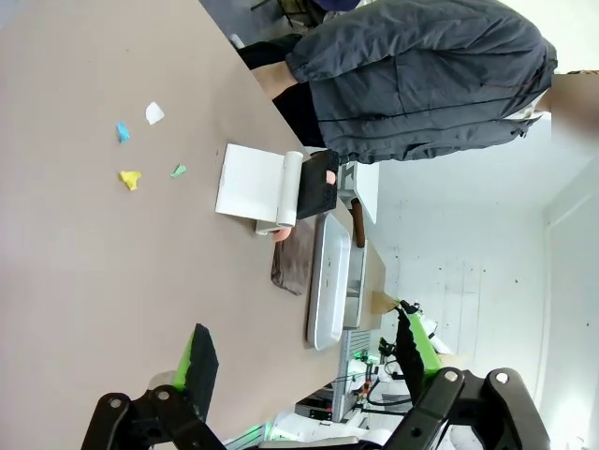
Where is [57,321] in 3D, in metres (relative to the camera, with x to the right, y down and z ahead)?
(-0.209, 0.066, 0.226)

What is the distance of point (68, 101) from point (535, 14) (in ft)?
7.925

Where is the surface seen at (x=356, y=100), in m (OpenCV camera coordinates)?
(0.112, -0.317, 0.709)

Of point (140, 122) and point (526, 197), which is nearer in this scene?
point (140, 122)

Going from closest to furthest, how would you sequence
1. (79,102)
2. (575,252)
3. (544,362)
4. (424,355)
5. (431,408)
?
(431,408)
(424,355)
(79,102)
(575,252)
(544,362)

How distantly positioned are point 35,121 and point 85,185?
2.99 inches

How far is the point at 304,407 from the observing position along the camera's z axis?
7.087 feet

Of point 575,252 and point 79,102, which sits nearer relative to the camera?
point 79,102

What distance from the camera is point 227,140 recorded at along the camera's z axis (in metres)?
0.461

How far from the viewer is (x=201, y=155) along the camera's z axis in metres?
0.410

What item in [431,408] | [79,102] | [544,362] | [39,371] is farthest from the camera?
[544,362]

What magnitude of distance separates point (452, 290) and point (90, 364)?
13.181ft

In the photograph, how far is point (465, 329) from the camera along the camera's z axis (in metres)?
3.570

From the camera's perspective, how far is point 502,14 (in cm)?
47.0

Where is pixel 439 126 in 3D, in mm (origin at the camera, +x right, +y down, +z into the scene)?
(305, -265, 702)

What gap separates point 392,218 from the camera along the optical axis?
13.771 ft

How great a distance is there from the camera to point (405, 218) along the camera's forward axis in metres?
4.143

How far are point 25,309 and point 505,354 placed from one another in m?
4.233

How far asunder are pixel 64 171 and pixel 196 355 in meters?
0.219

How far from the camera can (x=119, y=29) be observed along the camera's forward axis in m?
0.253

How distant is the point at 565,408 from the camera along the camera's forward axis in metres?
2.306

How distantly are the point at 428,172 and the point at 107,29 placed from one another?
3.792 m
